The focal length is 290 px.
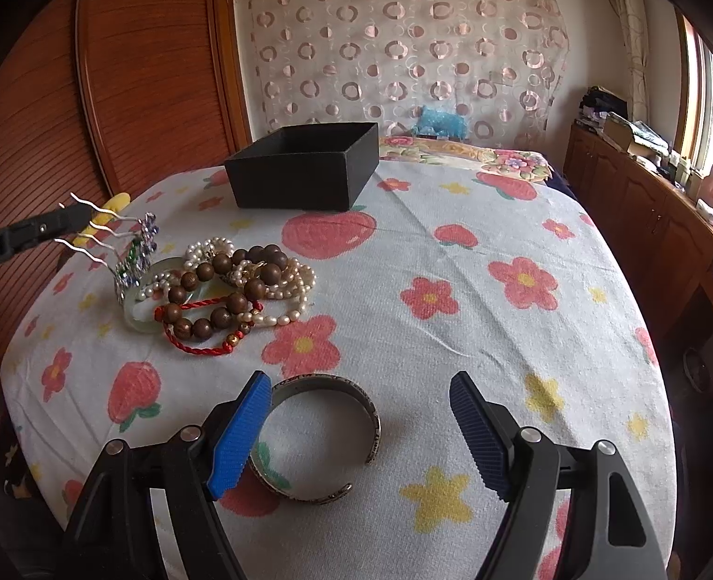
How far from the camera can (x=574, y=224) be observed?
0.23 m

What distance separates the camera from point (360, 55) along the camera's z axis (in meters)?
1.51

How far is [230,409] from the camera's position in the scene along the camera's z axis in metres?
0.09

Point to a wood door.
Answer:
[151,79]

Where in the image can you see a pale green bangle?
(143, 315)

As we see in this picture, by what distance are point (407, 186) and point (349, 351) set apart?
205 millimetres

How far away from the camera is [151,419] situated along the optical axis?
119 mm

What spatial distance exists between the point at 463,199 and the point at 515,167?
107.4cm

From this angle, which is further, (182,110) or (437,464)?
(182,110)

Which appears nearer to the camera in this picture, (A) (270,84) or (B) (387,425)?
(B) (387,425)

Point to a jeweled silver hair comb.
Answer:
(132, 254)

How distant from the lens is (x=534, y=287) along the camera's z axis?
17.2 centimetres

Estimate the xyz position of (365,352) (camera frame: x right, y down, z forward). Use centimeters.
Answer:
(0.4, 3.2, 14.8)

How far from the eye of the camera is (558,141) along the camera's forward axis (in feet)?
4.90

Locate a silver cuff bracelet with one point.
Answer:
(325,435)

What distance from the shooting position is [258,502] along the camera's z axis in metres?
0.09

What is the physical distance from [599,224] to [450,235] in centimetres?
167.5

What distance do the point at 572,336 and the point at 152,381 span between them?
0.26m

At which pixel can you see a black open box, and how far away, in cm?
(310, 168), 22.9 cm

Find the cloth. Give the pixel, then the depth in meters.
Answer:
(456, 315), 0.161 meters

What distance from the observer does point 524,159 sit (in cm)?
105.9

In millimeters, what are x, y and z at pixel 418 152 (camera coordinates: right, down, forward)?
(275, -621, 1170)

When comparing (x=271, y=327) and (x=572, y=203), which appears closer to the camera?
(x=271, y=327)
